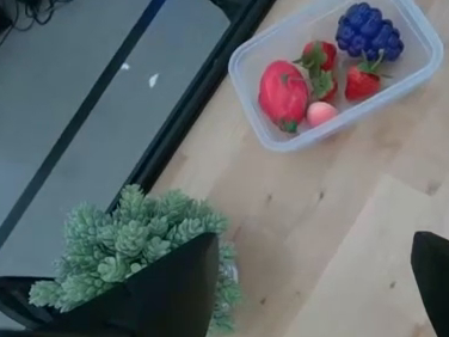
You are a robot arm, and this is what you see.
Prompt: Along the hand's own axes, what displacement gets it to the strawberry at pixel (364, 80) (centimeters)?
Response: right by 6.2 cm / up by 2.5 cm / forward by 26.3 cm

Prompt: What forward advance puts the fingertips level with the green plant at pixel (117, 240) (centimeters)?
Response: roughly 13.5 cm

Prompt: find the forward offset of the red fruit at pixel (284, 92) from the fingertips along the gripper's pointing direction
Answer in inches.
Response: roughly 10.3 in

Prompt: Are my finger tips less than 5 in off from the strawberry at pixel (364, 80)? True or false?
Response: false

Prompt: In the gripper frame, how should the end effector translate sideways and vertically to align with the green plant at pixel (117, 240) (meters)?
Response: left by 0.123 m / down by 0.069 m

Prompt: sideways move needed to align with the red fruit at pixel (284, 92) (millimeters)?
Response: left by 10 mm

